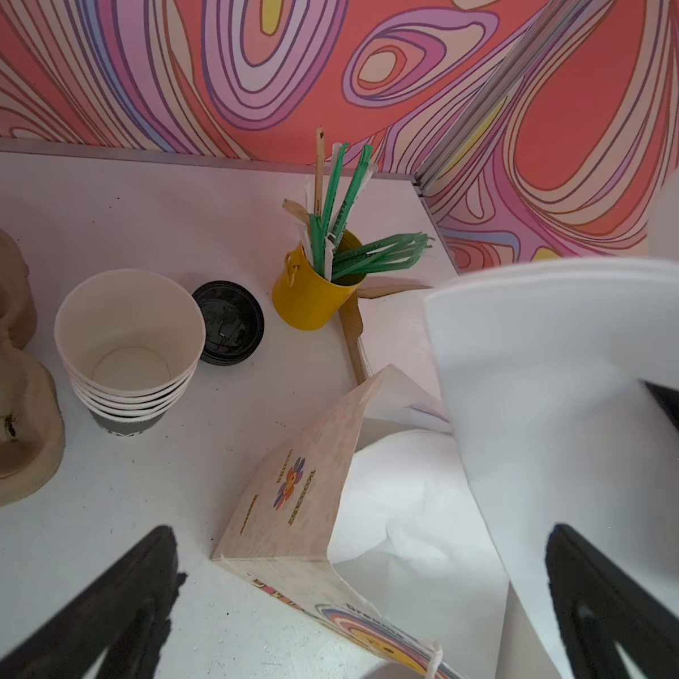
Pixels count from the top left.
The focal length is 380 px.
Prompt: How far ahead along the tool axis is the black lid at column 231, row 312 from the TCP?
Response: 36.6 centimetres

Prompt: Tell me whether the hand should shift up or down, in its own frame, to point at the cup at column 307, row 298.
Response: down

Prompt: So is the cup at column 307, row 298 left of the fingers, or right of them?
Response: left

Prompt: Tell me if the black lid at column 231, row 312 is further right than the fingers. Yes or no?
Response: no

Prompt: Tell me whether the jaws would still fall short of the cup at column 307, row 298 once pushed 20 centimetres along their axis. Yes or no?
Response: yes

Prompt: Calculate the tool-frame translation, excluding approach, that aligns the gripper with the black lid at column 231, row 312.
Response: left 15.7 centimetres, down 10.0 centimetres

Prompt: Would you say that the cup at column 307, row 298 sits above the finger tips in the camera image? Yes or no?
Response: yes

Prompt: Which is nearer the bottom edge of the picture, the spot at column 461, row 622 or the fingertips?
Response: the spot at column 461, row 622

